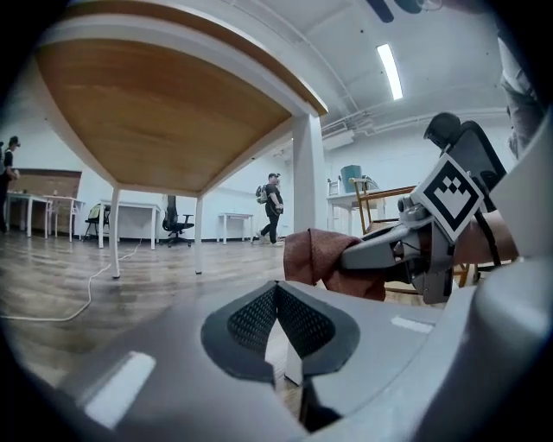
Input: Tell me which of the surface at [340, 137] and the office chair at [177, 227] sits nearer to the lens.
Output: The office chair at [177, 227].
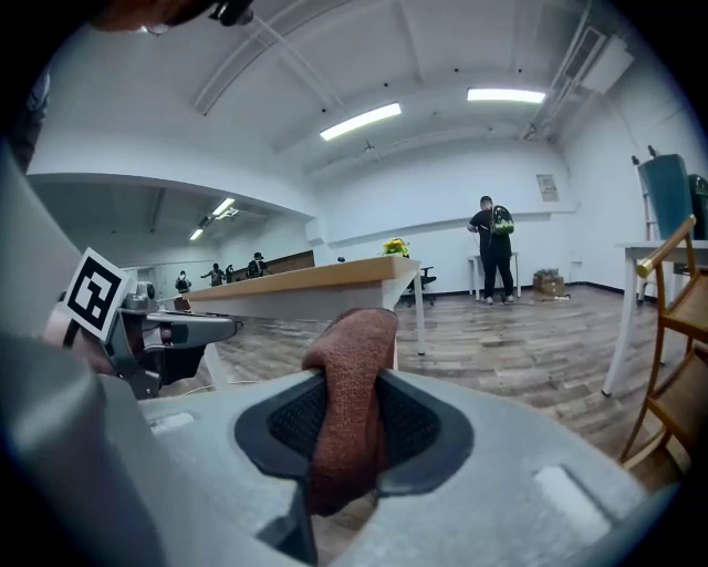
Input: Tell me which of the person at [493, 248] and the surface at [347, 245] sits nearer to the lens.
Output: The person at [493, 248].
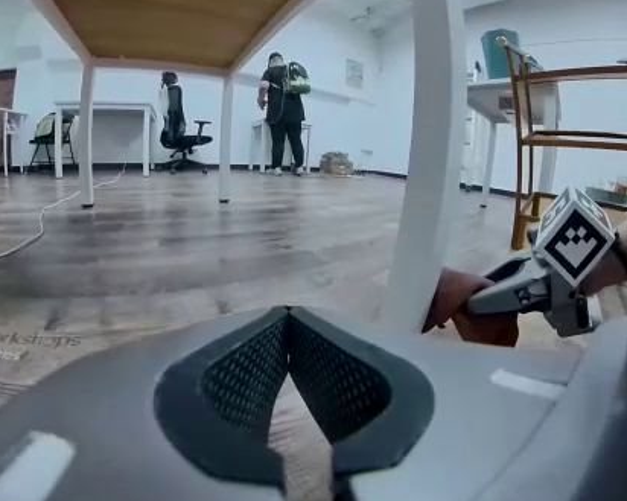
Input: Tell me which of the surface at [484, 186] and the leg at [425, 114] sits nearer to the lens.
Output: The leg at [425, 114].
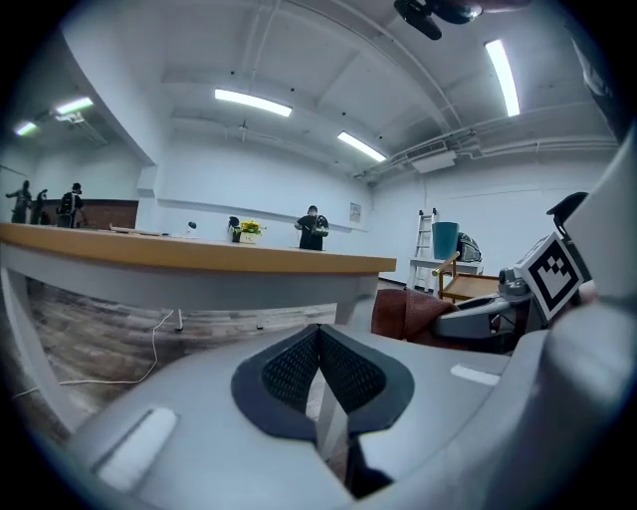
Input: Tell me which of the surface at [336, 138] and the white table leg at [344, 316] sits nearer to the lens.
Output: The white table leg at [344, 316].
